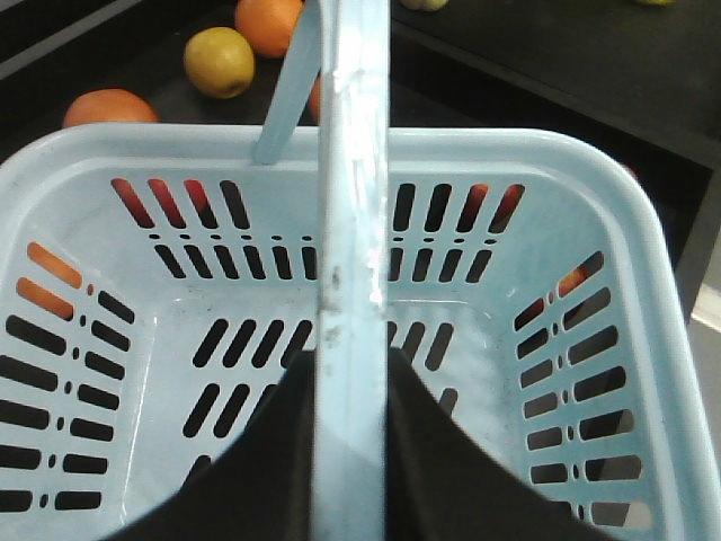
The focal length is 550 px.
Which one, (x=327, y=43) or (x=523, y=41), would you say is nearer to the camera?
(x=327, y=43)

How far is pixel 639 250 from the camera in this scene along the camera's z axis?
218 millimetres

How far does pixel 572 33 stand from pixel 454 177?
2.324 ft

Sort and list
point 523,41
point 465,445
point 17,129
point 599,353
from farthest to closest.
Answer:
1. point 523,41
2. point 17,129
3. point 599,353
4. point 465,445

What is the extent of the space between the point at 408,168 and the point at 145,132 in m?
0.113

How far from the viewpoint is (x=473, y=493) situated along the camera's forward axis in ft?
0.223

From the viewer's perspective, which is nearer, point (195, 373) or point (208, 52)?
point (195, 373)

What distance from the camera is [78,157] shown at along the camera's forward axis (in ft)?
0.797

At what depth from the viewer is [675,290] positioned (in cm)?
20.7

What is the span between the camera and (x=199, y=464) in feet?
1.037

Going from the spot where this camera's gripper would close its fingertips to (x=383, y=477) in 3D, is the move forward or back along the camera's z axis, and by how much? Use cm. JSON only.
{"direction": "back", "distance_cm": 2.8}

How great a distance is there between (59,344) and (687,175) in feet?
1.992

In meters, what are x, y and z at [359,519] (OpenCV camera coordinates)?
(0.002, 0.044, 0.090)

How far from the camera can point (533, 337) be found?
0.305 meters

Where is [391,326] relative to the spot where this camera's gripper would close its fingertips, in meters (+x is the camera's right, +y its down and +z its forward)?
(0.026, 0.020, 0.232)

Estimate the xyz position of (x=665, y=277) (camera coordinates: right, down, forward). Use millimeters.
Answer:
(117, 11, 209)

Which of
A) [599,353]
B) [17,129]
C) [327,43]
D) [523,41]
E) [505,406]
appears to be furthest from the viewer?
[523,41]

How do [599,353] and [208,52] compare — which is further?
[208,52]

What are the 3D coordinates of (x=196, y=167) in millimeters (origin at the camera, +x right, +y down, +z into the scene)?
(-67, -35, 243)

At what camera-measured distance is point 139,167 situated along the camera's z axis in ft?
0.800

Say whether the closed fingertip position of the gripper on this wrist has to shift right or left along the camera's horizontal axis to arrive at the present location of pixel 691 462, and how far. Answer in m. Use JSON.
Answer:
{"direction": "right", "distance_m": 0.110}

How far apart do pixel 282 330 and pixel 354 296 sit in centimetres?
25.4

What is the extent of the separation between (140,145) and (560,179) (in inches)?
7.08

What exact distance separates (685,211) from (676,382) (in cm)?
49.1

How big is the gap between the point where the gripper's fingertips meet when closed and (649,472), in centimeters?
13.5

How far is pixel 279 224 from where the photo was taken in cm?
28.5

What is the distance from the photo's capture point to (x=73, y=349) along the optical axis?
0.932 feet
